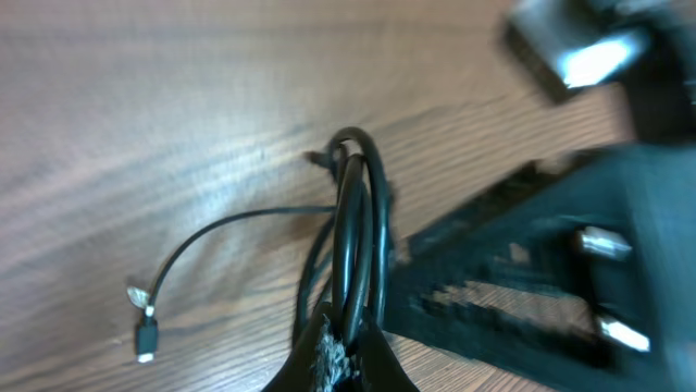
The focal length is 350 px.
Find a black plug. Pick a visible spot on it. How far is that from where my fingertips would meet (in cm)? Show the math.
Where the fingertips would meet: at (345, 321), depth ≈ 9.5 cm
Black plug: at (146, 330), depth ≈ 23.9 cm
Ahead = object depth − fingertip depth = 23.9 − 9.5 = 14.4 cm
Right of the fingertips ≈ -13.7 cm
Down from the fingertips ≈ 5.8 cm
Total distance = √(ahead² + right² + down²) = √(14.4² + (-13.7)² + 5.8²) = 20.7 cm
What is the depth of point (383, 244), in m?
0.099
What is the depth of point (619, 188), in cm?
8.2
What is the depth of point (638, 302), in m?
0.085
